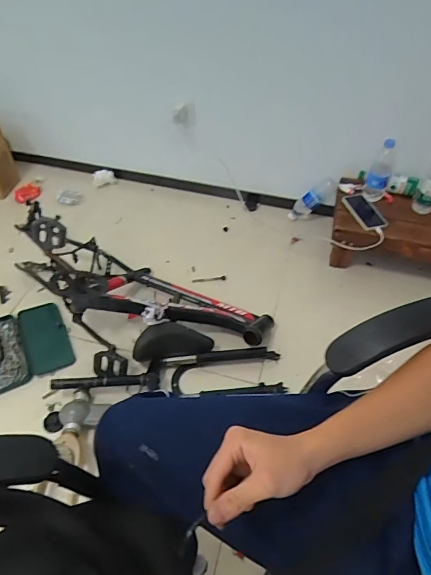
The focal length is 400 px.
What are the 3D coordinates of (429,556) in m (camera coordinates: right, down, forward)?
(0.194, 0.244, 0.360)

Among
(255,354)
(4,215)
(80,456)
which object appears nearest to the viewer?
(80,456)

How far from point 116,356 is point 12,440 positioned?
27.59 inches

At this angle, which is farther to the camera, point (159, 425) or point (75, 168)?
point (75, 168)

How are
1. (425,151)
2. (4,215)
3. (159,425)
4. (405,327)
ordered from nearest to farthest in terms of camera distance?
(405,327) → (159,425) → (425,151) → (4,215)

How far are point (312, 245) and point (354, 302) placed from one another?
287 mm

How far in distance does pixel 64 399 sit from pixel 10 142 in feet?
3.604

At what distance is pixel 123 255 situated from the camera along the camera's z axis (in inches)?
61.61

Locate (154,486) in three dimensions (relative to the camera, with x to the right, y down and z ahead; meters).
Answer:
(-0.069, 0.224, 0.446)

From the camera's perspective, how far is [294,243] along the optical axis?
4.884ft

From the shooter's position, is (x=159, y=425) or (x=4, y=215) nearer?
(x=159, y=425)

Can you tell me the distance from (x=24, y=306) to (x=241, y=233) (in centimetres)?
79.6

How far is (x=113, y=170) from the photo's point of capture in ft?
5.505

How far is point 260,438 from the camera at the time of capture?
1.301ft

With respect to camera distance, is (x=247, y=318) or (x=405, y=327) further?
(x=247, y=318)

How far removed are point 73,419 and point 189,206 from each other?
1030mm

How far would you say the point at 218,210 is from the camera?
1603 millimetres

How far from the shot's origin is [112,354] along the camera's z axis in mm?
1070

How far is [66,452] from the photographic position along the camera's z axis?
92.3 cm

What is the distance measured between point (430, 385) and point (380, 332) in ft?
0.234

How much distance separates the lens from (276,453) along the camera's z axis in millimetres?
381

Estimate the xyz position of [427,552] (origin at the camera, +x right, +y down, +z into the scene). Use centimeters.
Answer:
(19.4, 24.3, 36.4)

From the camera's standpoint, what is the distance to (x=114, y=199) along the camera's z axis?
5.477 ft
